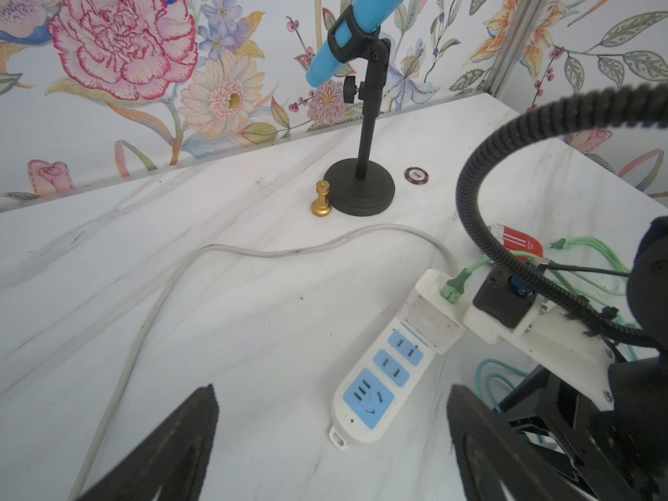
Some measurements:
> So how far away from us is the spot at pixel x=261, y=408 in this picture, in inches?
about 10.3 inches
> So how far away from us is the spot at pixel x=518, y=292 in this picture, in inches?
about 7.4 inches
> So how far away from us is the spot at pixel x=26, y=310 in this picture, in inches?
about 11.6 inches
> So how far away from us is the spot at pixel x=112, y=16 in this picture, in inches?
about 12.6 inches
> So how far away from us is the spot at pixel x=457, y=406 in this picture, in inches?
about 3.6 inches
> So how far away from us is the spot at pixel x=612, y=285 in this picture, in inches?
about 14.6 inches
